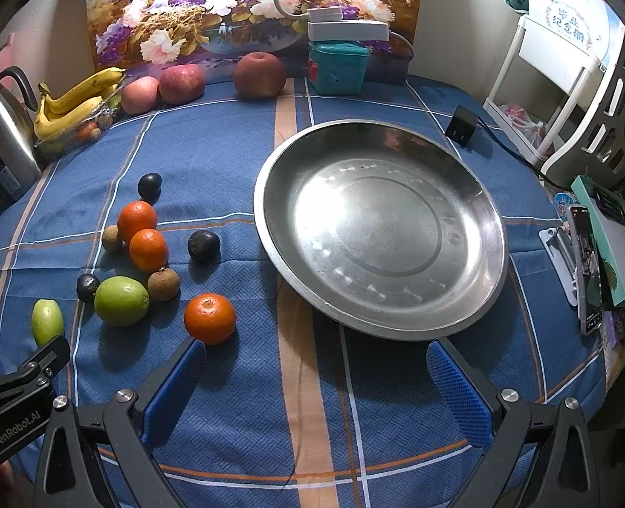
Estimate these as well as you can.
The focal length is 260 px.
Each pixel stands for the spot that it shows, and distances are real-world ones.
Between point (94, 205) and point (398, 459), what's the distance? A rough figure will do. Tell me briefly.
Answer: Best guess: 38 cm.
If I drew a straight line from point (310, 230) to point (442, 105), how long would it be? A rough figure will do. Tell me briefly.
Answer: Best guess: 37 cm.
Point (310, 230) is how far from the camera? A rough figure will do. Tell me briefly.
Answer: 22 cm, roughly.
